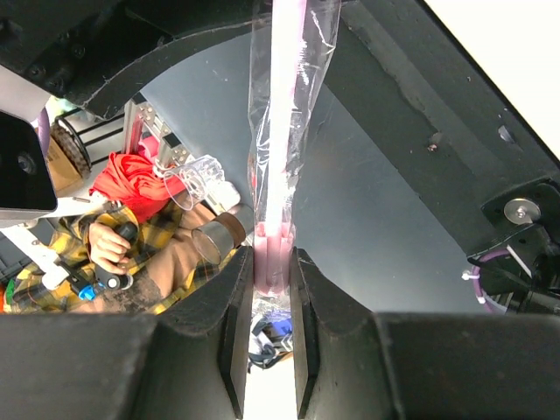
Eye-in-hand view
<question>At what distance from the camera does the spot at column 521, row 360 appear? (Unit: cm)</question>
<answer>Approximately 3.0 cm.</answer>
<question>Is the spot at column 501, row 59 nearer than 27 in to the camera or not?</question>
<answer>Yes.</answer>
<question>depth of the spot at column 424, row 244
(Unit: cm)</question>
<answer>44.9 cm or so.</answer>
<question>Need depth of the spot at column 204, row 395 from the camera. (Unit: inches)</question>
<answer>Around 2.1 in.</answer>
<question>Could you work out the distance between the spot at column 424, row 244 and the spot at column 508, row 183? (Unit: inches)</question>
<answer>roughly 5.4 in</answer>
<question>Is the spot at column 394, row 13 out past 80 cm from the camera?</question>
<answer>No.</answer>
